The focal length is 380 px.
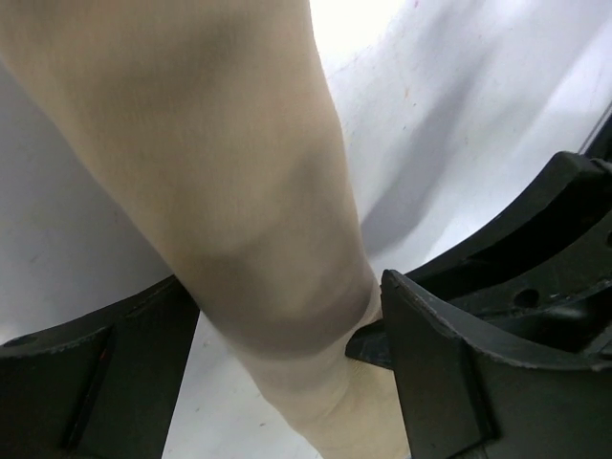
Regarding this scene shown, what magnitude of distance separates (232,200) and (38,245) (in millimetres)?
60

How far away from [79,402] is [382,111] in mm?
174

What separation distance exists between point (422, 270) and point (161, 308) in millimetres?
116

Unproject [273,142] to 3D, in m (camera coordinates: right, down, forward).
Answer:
(-0.010, -0.030, 0.124)

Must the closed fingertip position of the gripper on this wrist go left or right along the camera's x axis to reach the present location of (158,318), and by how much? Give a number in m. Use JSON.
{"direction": "left", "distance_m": 0.036}

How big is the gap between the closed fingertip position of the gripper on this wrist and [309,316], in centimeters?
1.8

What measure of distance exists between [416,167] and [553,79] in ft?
0.62

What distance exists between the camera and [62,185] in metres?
0.11

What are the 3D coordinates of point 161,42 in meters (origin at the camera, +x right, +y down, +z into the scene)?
(-0.038, -0.051, 0.099)

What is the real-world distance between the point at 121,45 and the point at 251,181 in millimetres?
51

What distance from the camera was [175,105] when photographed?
106 millimetres

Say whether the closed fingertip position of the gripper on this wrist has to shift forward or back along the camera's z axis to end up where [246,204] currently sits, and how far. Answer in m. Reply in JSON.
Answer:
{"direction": "back", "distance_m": 0.026}

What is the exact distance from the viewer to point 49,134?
0.11 metres

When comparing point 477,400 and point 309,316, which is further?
point 309,316

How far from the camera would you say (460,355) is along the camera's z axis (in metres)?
0.07

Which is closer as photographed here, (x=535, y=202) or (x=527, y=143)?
(x=535, y=202)

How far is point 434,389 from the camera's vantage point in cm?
8.7

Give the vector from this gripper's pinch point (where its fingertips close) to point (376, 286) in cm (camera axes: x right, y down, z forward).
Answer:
(4.1, 0.9, 3.3)

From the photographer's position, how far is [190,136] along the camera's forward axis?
11.1cm

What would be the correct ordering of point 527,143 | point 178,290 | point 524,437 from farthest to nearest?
point 527,143, point 178,290, point 524,437

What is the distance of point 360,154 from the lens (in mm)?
190

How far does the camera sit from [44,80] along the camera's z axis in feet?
0.31

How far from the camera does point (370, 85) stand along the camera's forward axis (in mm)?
179

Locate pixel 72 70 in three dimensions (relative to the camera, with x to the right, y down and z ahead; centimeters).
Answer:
(-5.9, -4.1, 9.5)

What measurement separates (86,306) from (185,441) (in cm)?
9.1

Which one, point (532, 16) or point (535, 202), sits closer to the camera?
point (535, 202)

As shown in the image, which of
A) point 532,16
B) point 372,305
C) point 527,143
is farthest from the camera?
point 527,143
